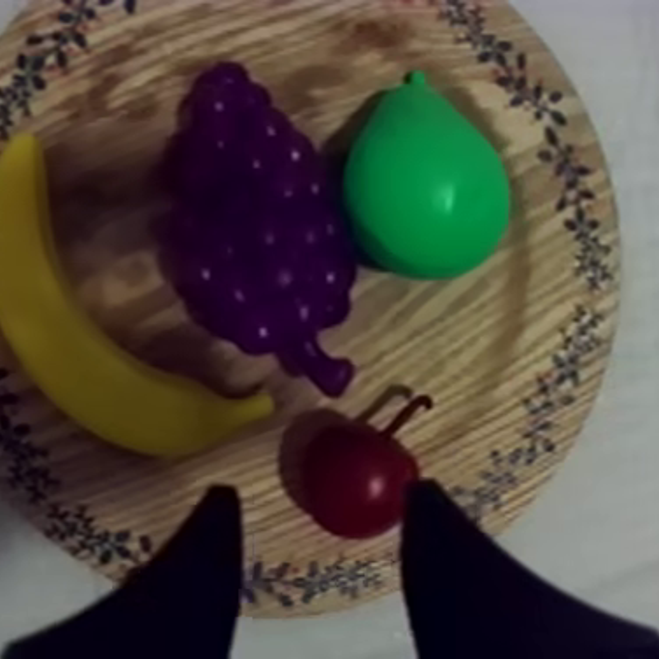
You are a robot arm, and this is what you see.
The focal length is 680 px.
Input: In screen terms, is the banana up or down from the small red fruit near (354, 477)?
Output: up
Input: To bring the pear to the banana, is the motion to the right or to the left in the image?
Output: left
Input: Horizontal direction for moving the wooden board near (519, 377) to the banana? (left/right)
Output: left
